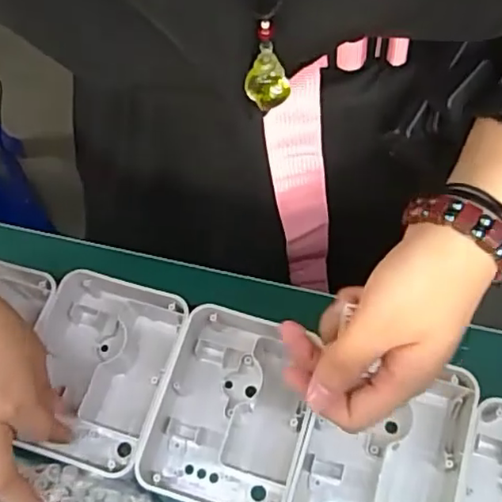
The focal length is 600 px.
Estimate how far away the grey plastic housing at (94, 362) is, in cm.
42.9
